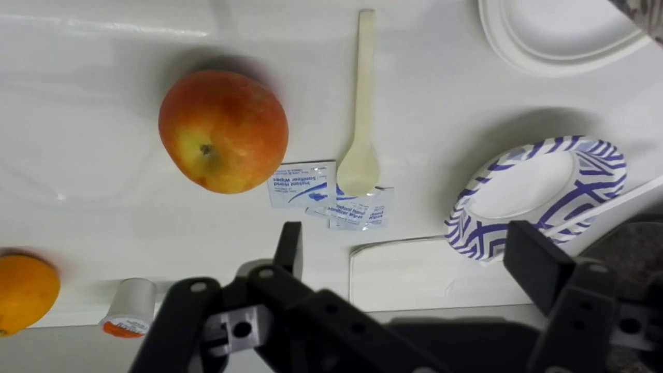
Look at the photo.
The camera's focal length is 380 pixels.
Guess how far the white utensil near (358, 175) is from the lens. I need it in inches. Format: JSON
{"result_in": 12.3}
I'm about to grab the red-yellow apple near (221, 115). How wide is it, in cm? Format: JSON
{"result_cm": 7.6}
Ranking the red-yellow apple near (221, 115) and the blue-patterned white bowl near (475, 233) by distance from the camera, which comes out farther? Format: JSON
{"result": "blue-patterned white bowl"}
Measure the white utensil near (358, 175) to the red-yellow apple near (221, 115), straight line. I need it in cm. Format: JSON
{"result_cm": 13.6}
